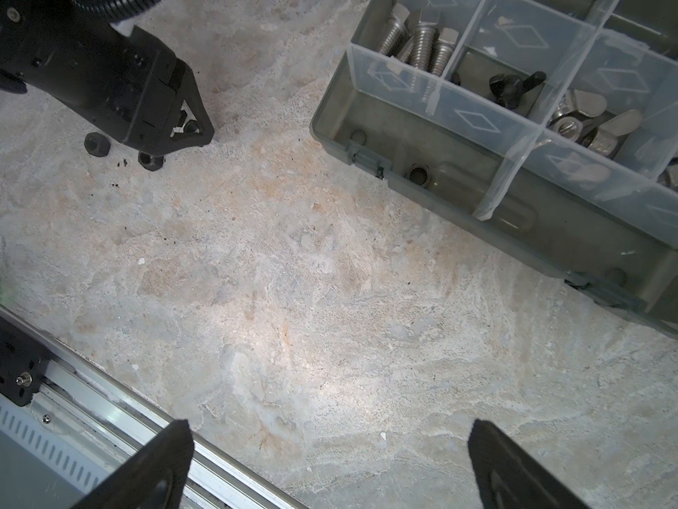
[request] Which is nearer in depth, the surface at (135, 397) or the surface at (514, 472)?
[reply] surface at (514, 472)
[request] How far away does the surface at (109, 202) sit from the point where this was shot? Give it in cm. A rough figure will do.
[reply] 31
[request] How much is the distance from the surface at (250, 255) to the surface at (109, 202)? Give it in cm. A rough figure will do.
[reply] 18
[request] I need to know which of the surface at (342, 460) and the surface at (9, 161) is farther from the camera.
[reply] surface at (9, 161)
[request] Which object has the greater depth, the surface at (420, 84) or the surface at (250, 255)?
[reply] surface at (250, 255)
